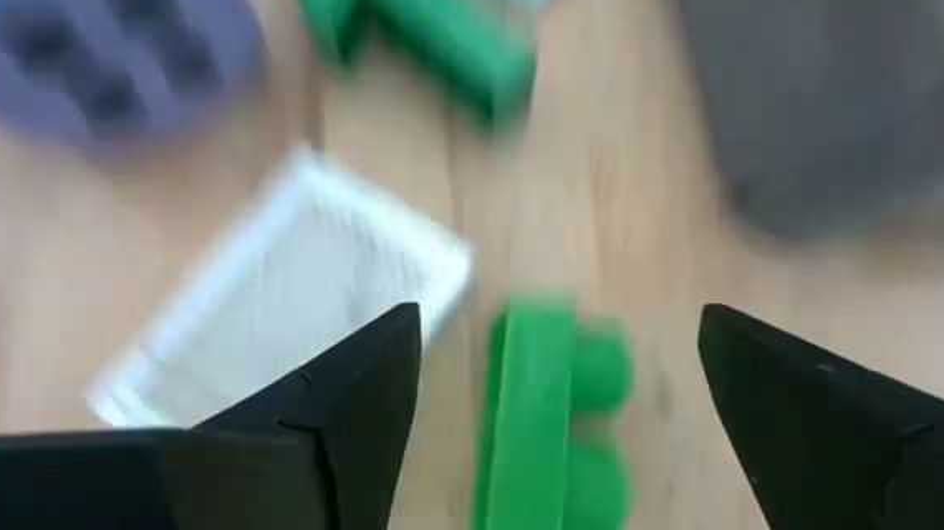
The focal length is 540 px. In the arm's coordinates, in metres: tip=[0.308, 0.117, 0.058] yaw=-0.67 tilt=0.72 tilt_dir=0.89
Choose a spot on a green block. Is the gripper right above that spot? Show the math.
Green block: at (550, 406)
Going straight down, the gripper lands at: (553, 346)
Error right in the picture ~ -0.001 m
Error up in the picture ~ -0.015 m
Picture right, in the arm's axes = (cos(yaw), sin(yaw)) = (cos(-0.67), sin(-0.67)) = (0.784, -0.621)
Picture up, in the arm's axes = (-sin(yaw), cos(yaw)) = (0.621, 0.784)
Move = error right * picture right + error up * picture up = -0.001 * (0.784, -0.621) + (-0.015) * (0.621, 0.784) = (-0.010, -0.011) m
New position = tip + move = (0.308, 0.117) + (-0.010, -0.011) = (0.298, 0.106) m
Distance to move = sqrt((-0.010)**2 + (-0.011)**2) = 0.015 m
Lined up (within 0.02 m)? 0.015 < 0.02, so yes
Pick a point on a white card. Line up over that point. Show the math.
White card: at (287, 307)
Going straight down, the gripper lands at: (553, 346)
Error right in the picture ~ -0.073 m
Error up in the picture ~ 0.011 m
Picture right, in the arm's axes = (cos(yaw), sin(yaw)) = (cos(-0.67), sin(-0.67)) = (0.784, -0.621)
Picture up, in the arm's axes = (-sin(yaw), cos(yaw)) = (0.621, 0.784)
Move = error right * picture right + error up * picture up = -0.073 * (0.784, -0.621) + 0.011 * (0.621, 0.784) = (-0.050, 0.054) m
New position = tip + move = (0.308, 0.117) + (-0.050, 0.054) = (0.258, 0.171) m
Distance to move = sqrt((-0.050)**2 + 0.054**2) = 0.074 m
Lined up before the move (within 0.02 m)? 0.074 >= 0.02, so no
